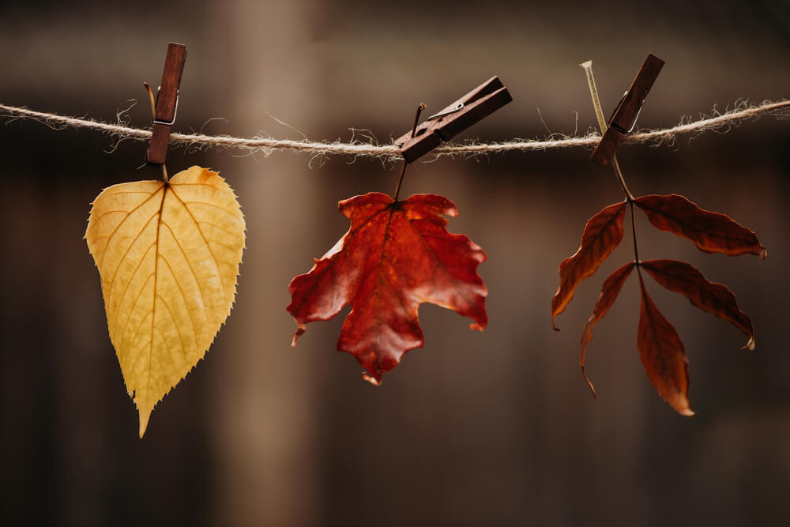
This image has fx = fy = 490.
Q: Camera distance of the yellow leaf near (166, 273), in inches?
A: 6.7
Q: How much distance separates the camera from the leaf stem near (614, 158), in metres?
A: 0.155
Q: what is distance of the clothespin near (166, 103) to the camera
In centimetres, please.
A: 15.9
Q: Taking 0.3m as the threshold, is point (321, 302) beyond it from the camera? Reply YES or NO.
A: NO
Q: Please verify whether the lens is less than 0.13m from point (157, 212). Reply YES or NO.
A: NO
